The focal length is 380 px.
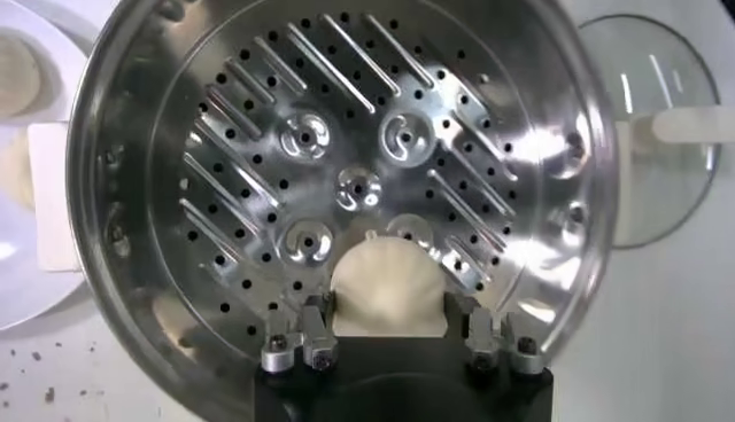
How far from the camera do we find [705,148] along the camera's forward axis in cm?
50.8

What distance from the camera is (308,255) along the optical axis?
0.888 feet

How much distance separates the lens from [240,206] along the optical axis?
0.857ft

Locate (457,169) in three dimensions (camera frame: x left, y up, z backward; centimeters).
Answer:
(-6.5, 3.3, -28.5)

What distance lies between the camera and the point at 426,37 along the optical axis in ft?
0.897

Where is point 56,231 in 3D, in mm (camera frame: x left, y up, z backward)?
(170, -10, -201)

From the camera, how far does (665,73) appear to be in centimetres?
49.0

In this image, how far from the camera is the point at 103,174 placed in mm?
194

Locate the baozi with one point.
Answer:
(386, 290)

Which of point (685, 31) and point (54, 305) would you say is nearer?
point (54, 305)

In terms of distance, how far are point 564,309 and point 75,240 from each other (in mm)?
272

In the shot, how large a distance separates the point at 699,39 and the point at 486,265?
484mm

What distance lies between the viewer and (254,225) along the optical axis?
0.864 ft

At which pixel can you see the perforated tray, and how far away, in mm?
(345, 172), 271 mm

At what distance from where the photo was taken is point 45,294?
1.164 ft

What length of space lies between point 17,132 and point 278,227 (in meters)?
0.301

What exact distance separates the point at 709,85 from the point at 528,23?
0.451 meters

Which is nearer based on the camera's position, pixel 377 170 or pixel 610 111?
pixel 610 111

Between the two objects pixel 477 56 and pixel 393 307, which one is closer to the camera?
pixel 393 307
